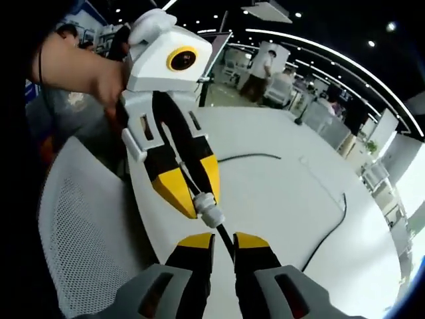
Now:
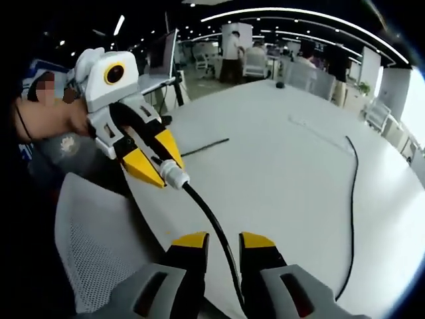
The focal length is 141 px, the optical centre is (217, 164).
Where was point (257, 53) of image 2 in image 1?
[285, 80]
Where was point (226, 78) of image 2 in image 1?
[246, 92]
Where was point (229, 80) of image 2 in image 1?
[248, 95]
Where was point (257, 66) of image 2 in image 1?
[280, 93]
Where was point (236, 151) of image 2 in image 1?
[245, 174]
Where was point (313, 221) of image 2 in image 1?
[294, 259]
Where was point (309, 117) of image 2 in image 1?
[315, 163]
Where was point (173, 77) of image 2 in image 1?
[208, 77]
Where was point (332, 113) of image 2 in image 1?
[336, 164]
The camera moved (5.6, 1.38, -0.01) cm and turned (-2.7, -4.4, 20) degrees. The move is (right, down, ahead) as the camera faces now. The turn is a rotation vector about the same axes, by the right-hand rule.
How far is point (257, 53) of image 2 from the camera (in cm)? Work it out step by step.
Same point in image 1: (285, 80)
Lens distortion: too large to triangulate
Estimated depth ≈ 212.2 cm
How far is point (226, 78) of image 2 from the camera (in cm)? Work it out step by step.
Same point in image 1: (246, 92)
Lens distortion: too large to triangulate
Estimated depth ≈ 311.5 cm
